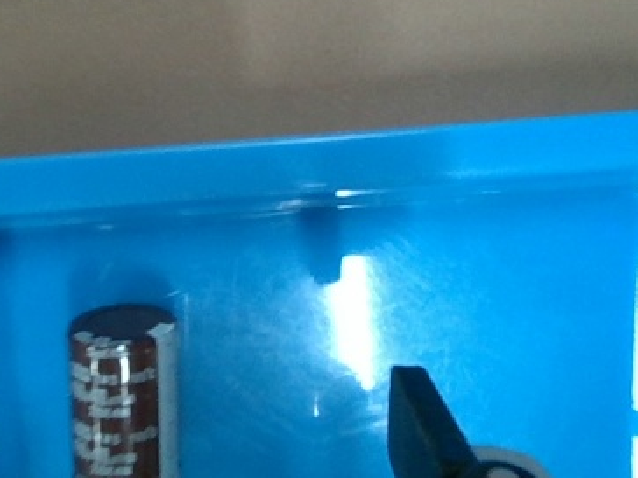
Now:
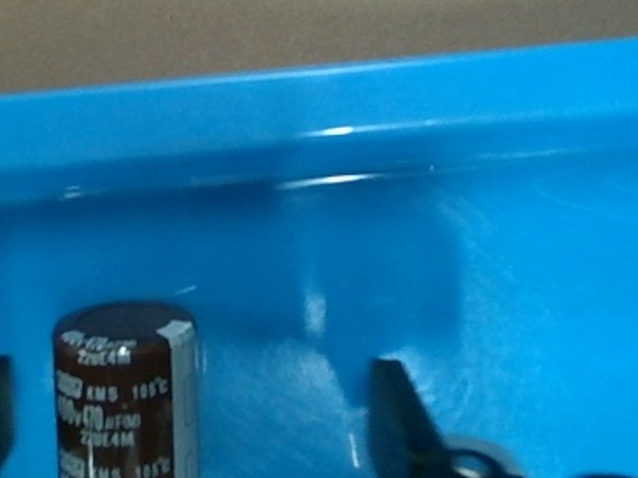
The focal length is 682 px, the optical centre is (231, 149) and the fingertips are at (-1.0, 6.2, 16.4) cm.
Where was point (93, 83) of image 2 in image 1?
[97, 148]
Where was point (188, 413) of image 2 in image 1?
[171, 393]
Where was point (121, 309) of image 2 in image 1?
[123, 311]
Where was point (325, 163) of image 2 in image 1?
[290, 200]
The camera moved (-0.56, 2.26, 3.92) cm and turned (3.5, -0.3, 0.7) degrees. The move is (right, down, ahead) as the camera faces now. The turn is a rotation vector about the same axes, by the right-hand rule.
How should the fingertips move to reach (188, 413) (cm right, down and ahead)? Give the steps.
Match in image 1: (171, 393)
Lens distortion: small
With the camera's turn undone = (171, 393) rotated by (-3.5, 0.3, -0.7) degrees = (176, 442)
Shift in y = 442 - 413 = 29 px
Pixels from centre = 442 - 149 = 293 px
Depth = (focal length * move down - pixels from centre * move ahead) / shift = (682 * 2.26 - 293 * 3.92) / 29 = (1541.32 - 1148.56) / 29 = 392.76 / 29 = 13.5 cm
Right of the camera = (x - centre x) * depth / focal length = (188 - 231) * 13.5 / 682 = -0.9 cm
Down from the camera = (y - centre y) * depth / focal length = (413 - 149) * 13.5 / 682 = 5.2 cm
From the fingertips = (right, down, depth) - fingertips = (-0.9, 5.2, 13.5) - (-1.0, 6.2, 16.4) = (0.1, -1.0, -2.9) cm
If I closed now, would that point be between the fingertips? maybe
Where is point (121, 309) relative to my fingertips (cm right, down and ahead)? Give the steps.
Match in image 1: (123, 311)
Lens distortion: small
With the camera's turn undone = (123, 311) rotated by (-3.5, 0.3, -0.7) degrees = (127, 357)
Shift in y = 357 - 309 = 48 px
Pixels from centre = 357 - 149 = 208 px
Depth = (focal length * move down - pixels from centre * move ahead) / shift = (682 * 2.26 - 208 * 3.92) / 48 = (1541.32 - 815.36) / 48 = 725.96 / 48 = 15.1 cm
Right of the camera = (x - centre x) * depth / focal length = (121 - 231) * 15.1 / 682 = -2.4 cm
Down from the camera = (y - centre y) * depth / focal length = (309 - 149) * 15.1 / 682 = 3.5 cm
From the fingertips = (right, down, depth) - fingertips = (-2.4, 3.5, 15.1) - (-1.0, 6.2, 16.4) = (-1.4, -2.7, -1.3) cm
If I closed now, would that point be between the fingertips? no
